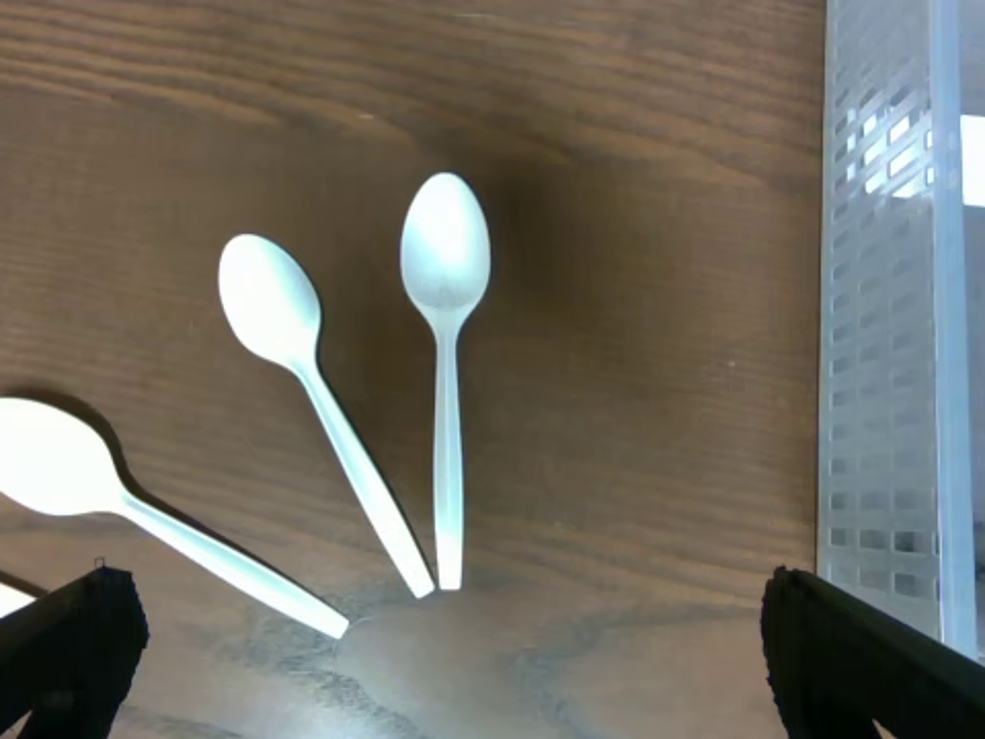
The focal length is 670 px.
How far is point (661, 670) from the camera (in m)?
0.257
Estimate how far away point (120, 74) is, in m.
0.301
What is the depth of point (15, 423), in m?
0.263
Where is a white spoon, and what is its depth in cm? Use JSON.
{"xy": [446, 235], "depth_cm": 27.9}
